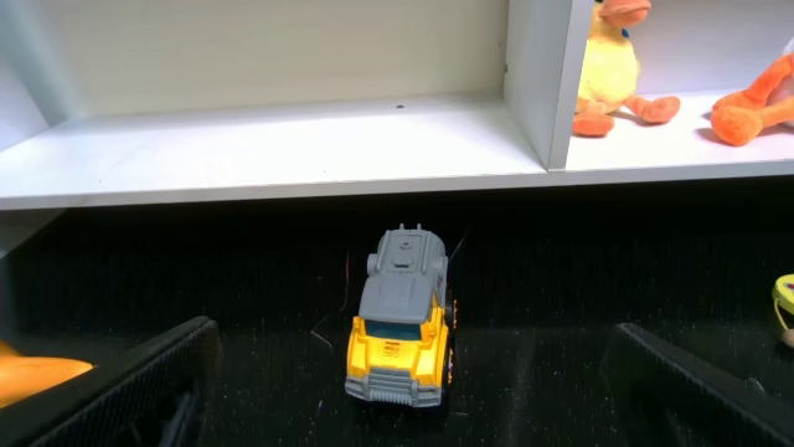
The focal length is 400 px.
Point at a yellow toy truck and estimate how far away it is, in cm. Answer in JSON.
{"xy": [403, 323], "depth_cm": 22.2}
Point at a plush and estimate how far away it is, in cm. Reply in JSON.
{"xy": [611, 67], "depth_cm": 33.3}
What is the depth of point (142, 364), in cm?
7.5
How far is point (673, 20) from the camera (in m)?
0.40
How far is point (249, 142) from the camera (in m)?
0.38
